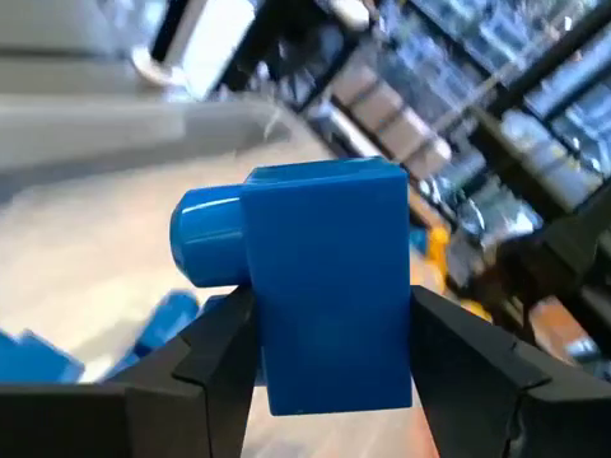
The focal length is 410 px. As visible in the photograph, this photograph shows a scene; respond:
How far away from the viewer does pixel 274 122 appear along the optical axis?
30.3cm

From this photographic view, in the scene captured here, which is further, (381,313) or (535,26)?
(535,26)

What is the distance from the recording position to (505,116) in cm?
94.9

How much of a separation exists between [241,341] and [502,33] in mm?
3533

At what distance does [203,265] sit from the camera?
103mm

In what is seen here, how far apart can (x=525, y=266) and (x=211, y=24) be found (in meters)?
2.27

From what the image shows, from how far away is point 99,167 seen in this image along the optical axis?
36.5 cm

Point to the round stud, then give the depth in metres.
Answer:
(209, 235), 0.101 metres

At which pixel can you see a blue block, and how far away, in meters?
[330, 280], 0.096 meters

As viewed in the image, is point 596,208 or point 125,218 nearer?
point 125,218

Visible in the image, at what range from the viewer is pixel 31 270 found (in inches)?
10.69

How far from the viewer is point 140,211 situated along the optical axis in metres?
0.36

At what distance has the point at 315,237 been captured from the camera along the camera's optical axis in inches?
3.71

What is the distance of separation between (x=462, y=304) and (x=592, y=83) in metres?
3.00

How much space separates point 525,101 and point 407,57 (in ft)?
8.33

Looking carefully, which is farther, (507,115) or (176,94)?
(176,94)

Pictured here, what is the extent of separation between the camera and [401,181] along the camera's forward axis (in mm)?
92

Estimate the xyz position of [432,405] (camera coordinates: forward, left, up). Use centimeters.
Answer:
(8.7, -2.6, -3.7)

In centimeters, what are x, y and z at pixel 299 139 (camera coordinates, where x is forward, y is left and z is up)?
(30.8, 0.5, 6.7)
